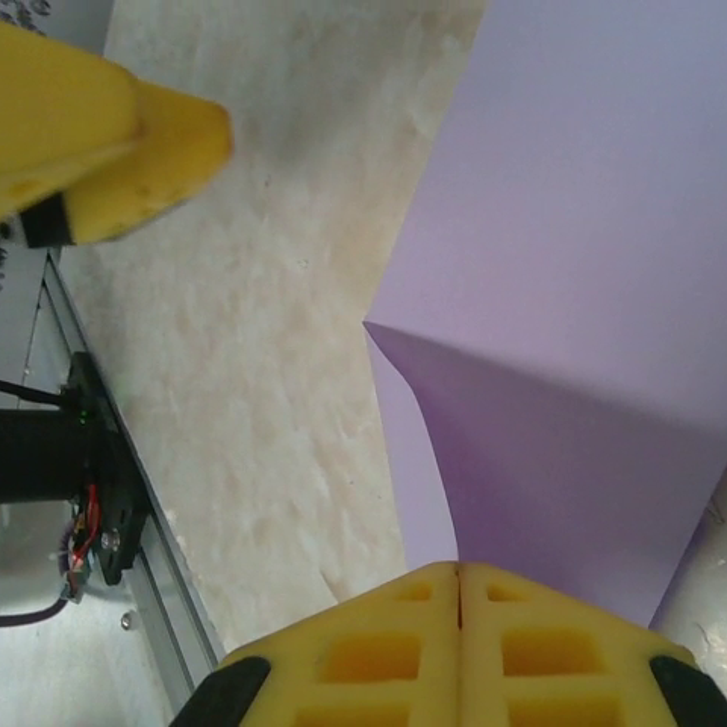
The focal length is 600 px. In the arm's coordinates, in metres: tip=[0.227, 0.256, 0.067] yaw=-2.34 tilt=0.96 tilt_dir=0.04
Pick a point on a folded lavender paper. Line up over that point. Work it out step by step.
Folded lavender paper: pixel (635, 258)
Spot straight below the gripper: (635, 555)
Error right in the picture: about 0.004 m
Error up in the picture: about 0.068 m
Picture right, in the arm's axes = (cos(yaw), sin(yaw)) = (cos(-2.34), sin(-2.34)) = (-0.696, -0.718)
Picture up, in the arm's axes = (-sin(yaw), cos(yaw)) = (0.718, -0.696)
Move = error right * picture right + error up * picture up = 0.004 * (-0.696, -0.718) + 0.068 * (0.718, -0.696) = (0.046, -0.050) m
Target = tip + move = (0.227, 0.256) + (0.046, -0.050) = (0.273, 0.206) m
Length of the move = sqrt(0.046^2 + (-0.050)^2) = 0.068 m
Already lined up (within 0.02 m)? 0.068 >= 0.02, so no
